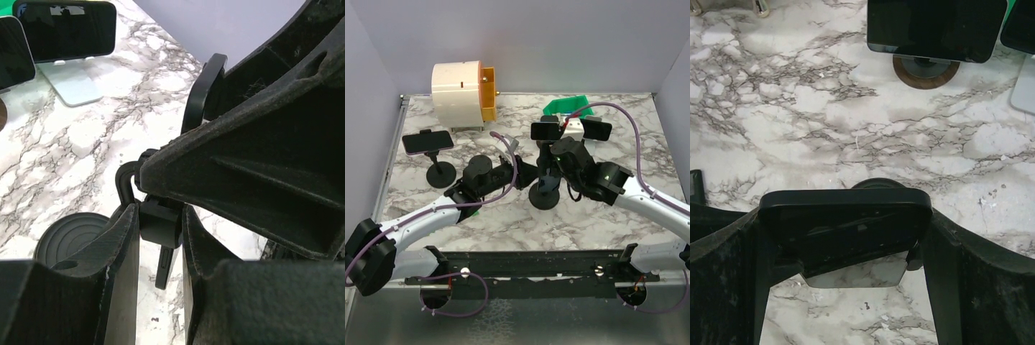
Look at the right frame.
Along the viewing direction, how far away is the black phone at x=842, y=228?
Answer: 12.3 centimeters
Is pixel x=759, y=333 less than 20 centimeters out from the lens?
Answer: Yes
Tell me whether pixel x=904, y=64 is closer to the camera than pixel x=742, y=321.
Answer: No
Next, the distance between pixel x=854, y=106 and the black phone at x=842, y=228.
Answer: 30.7 centimeters
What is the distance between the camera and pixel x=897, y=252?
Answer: 14.8 centimeters
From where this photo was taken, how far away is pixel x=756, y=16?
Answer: 45.7 centimeters
